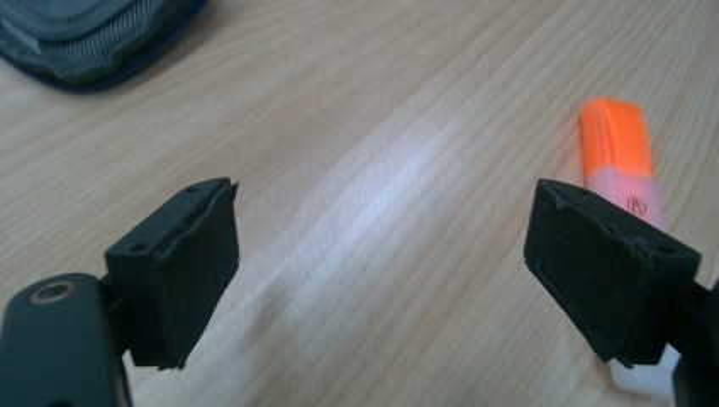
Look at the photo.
The camera is separated from the highlighter @ (621, 180) by 14.5 centimeters.
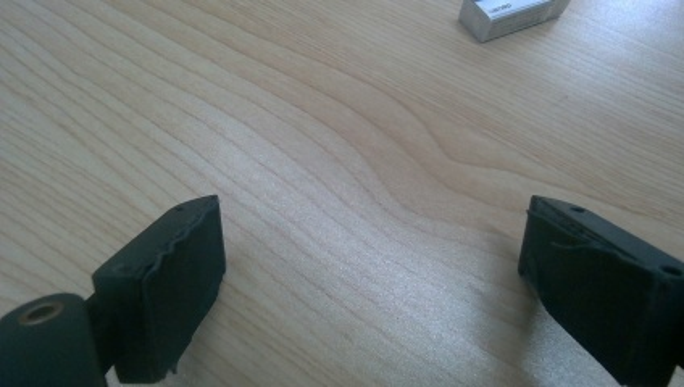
The camera is separated from the small silver block @ (510, 18) by 13.7 centimeters.
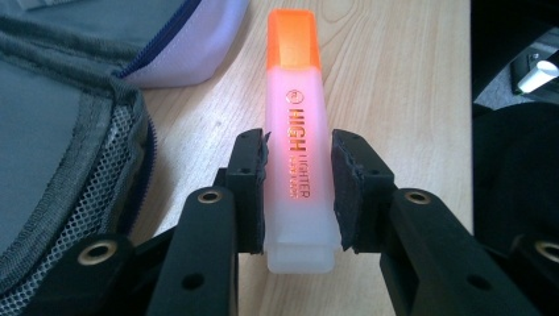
The camera is separated from the orange highlighter @ (294, 53) by 14.7 centimeters.
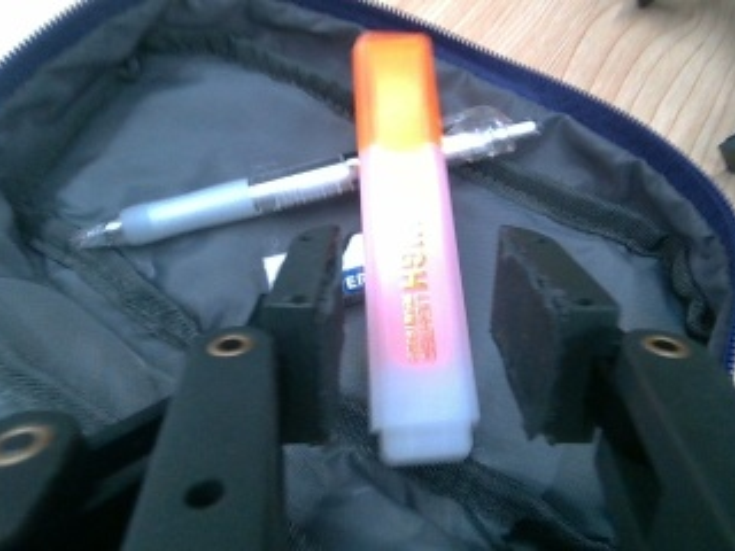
The camera is separated from the open pencil case @ (42, 138) by 15.7 centimeters.
